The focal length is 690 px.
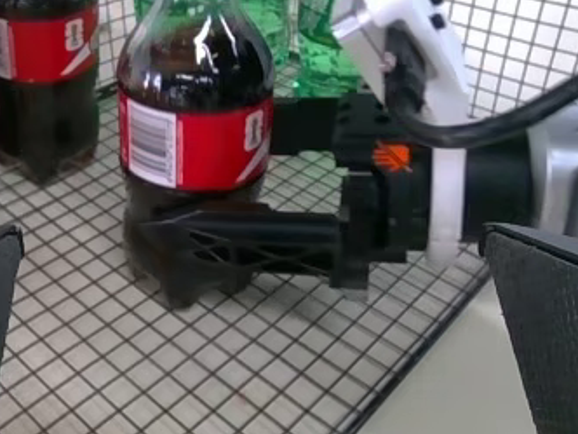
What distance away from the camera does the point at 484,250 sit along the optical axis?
0.115m

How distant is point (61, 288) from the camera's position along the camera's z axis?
0.976 feet

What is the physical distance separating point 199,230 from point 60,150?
121 millimetres

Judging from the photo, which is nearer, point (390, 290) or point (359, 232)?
point (359, 232)

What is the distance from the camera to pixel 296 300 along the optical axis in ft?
1.010

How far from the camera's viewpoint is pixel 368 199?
0.250m

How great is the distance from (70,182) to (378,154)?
0.593 ft

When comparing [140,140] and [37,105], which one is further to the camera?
[37,105]

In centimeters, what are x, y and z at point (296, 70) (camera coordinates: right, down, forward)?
(0.4, -9.0, 42.5)

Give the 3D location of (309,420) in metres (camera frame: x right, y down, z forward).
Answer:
(0.006, 0.075, 0.261)

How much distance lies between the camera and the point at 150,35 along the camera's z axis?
24.1 cm

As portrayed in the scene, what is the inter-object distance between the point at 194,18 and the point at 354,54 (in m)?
0.059

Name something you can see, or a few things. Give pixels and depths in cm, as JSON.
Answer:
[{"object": "cola bottle", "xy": [194, 88], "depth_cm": 23.9}]

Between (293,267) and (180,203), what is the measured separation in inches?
1.98

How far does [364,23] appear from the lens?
0.702 feet

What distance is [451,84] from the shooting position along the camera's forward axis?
0.232 m

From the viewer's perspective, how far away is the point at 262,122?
25.9 cm
